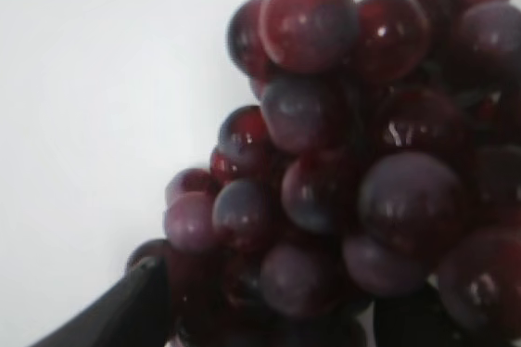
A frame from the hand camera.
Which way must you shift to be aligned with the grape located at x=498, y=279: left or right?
right
